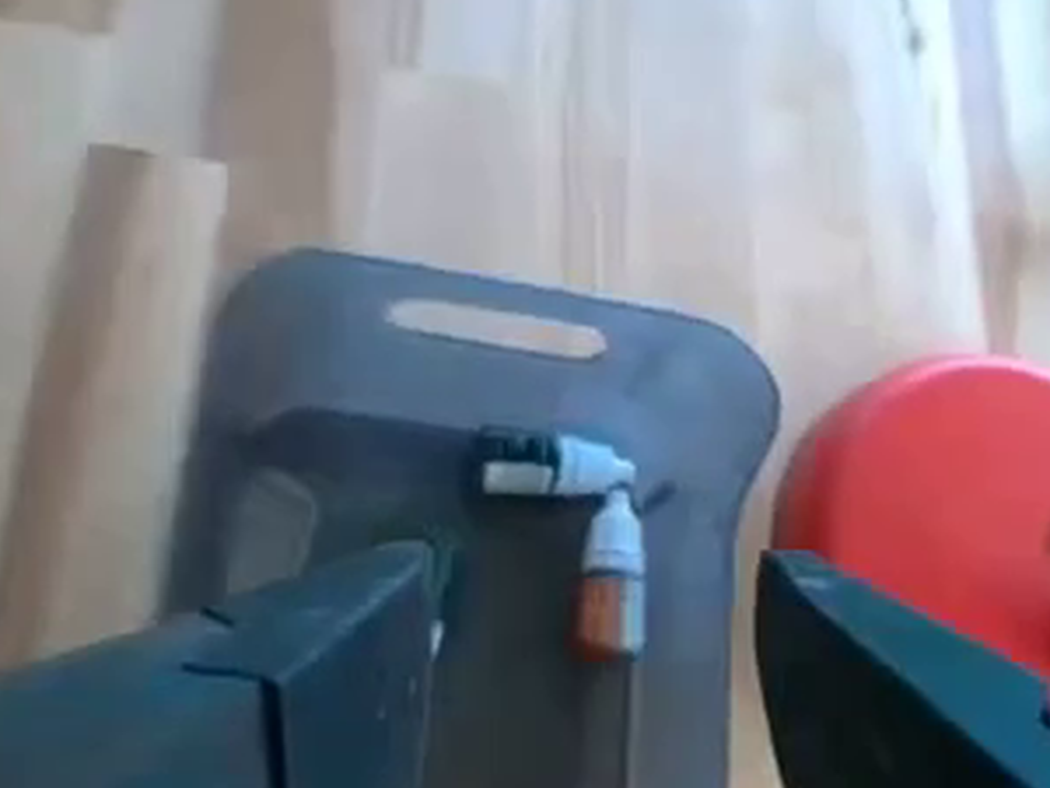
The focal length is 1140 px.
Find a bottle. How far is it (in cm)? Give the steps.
Location: (607, 618)
Endpoints: (610, 492), (610, 656)
Size in the image = 656 - 492 = 164 px
Physical size: about 4.8 cm
Depth = focal length * physical size / size in the image = 1140 * 4.8 / 164 = 33.4 cm
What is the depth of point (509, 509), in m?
0.34
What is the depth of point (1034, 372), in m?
0.37
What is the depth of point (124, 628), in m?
0.30
